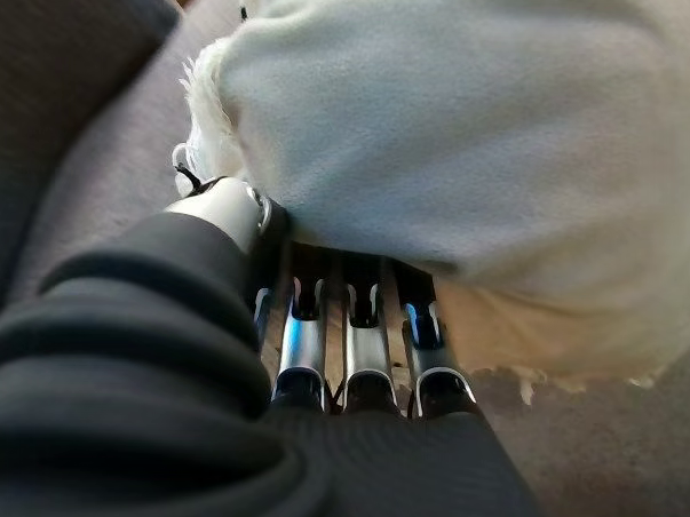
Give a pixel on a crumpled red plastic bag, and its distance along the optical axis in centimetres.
I can't tell, because I don't see any crumpled red plastic bag.

From where this photo was taken, how far away is point (492, 109)?
7.9 centimetres

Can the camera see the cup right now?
no

Point (347, 192) — depth?
8.7 centimetres

Give a pixel on a cushion, and its distance along the optical axis in centimetres.
(475, 133), 8.1 centimetres

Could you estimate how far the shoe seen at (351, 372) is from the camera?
I can't find the shoe in this picture.

